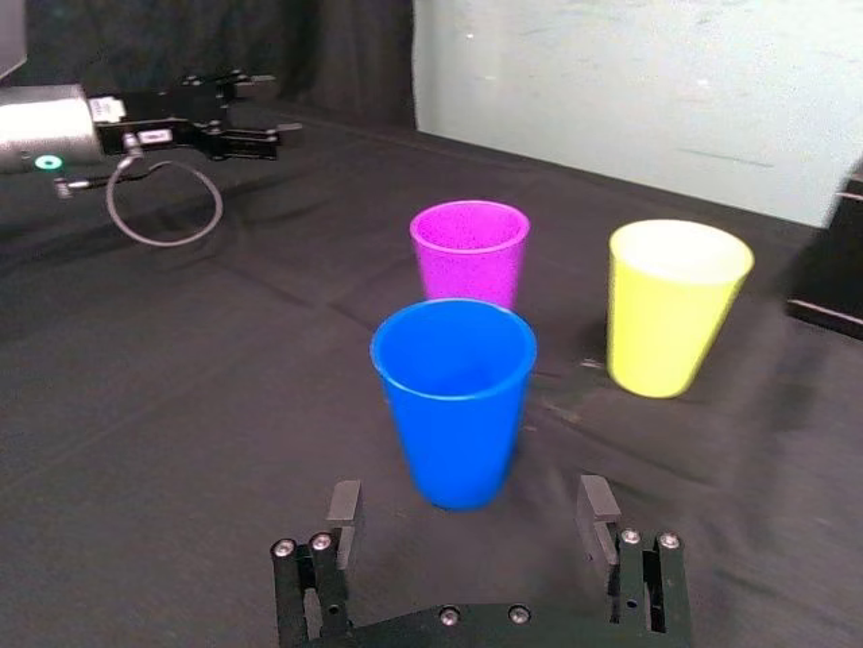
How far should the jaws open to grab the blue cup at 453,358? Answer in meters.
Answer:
Somewhere near 0.056 m.
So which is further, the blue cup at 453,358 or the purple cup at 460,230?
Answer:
The more distant is the purple cup.
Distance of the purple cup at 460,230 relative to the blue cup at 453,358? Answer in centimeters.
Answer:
roughly 10.3 cm
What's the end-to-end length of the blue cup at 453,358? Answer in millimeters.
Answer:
About 90 mm, I think.
